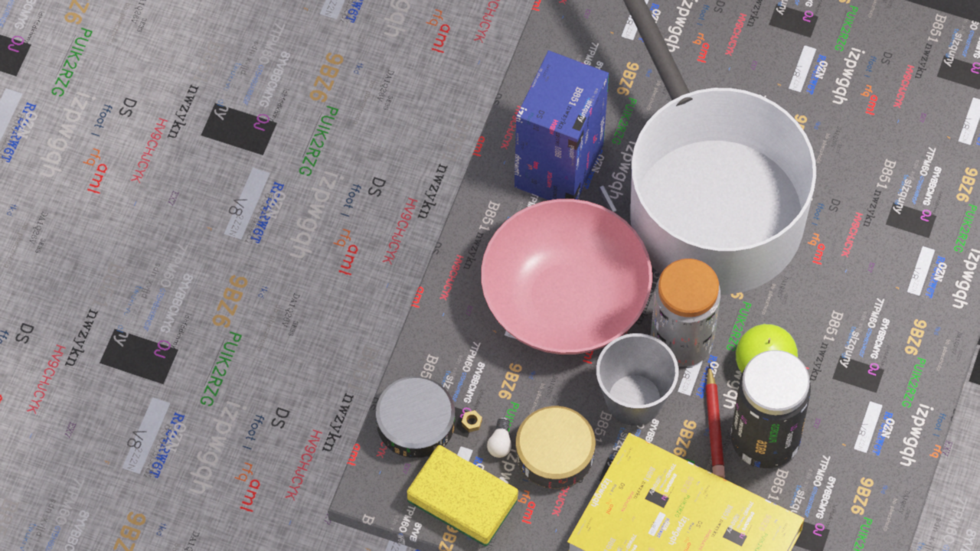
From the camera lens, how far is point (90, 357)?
15.862 ft

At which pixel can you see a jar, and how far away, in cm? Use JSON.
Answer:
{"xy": [687, 310], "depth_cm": 383.5}

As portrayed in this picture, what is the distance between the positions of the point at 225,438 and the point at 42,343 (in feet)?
0.931

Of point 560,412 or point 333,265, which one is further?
point 333,265

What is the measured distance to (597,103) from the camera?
154.85 inches

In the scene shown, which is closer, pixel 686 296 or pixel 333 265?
pixel 686 296

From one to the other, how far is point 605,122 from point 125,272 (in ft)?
3.521

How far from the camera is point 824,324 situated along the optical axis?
13.062 feet

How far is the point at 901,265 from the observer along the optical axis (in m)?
4.014

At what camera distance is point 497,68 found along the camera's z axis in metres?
5.033

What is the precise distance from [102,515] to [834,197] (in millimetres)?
1192

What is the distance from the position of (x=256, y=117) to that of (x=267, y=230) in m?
0.176

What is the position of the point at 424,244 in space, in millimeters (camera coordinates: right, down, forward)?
(-89, -42, 4912)

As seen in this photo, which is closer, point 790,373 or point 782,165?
point 790,373

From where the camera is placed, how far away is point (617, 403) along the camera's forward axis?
12.659 feet

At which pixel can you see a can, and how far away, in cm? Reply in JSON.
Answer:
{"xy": [415, 416], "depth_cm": 389.2}

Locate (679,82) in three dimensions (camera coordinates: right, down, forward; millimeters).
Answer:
(208, -212, 3980)

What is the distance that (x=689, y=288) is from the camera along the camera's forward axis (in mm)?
3846

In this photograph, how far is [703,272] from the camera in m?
3.854
